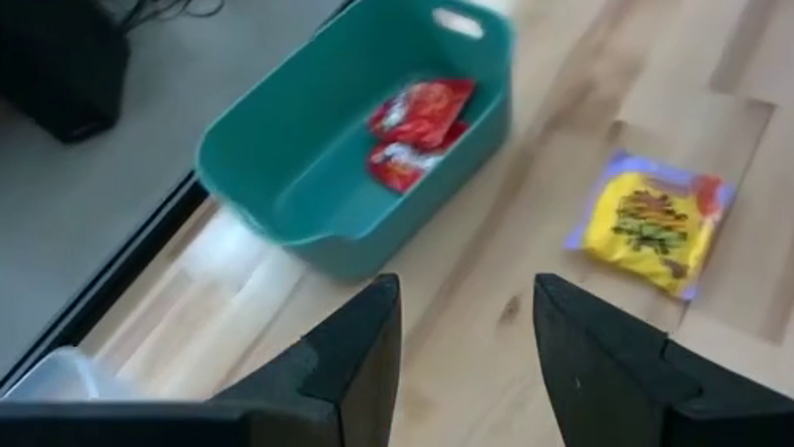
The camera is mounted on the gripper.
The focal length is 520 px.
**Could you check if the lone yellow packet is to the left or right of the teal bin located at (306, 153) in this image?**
right

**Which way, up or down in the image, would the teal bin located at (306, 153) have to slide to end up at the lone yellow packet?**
down

